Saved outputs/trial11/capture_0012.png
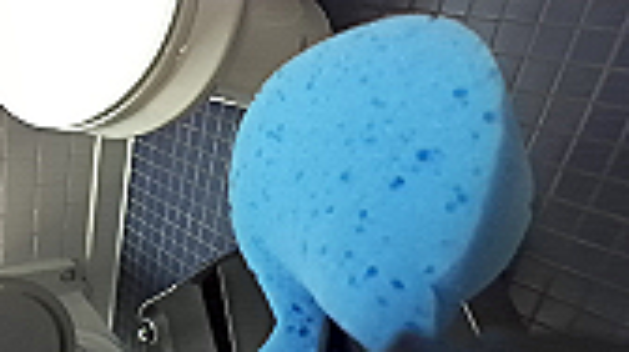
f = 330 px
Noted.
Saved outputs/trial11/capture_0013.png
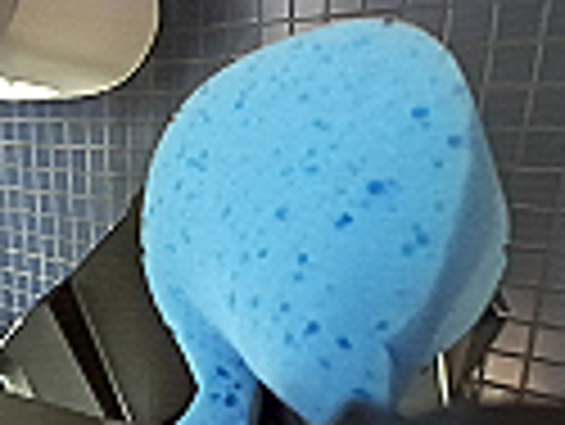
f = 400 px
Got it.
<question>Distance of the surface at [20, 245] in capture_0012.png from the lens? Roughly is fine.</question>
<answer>37 inches</answer>
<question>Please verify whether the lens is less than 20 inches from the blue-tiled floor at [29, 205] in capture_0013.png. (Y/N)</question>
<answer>N</answer>
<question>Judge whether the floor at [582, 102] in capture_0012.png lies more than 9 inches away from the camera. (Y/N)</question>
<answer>Y</answer>
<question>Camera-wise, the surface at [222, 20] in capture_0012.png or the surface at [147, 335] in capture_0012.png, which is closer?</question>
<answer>the surface at [222, 20] in capture_0012.png</answer>
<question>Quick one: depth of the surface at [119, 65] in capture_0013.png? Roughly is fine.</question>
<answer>26 inches</answer>
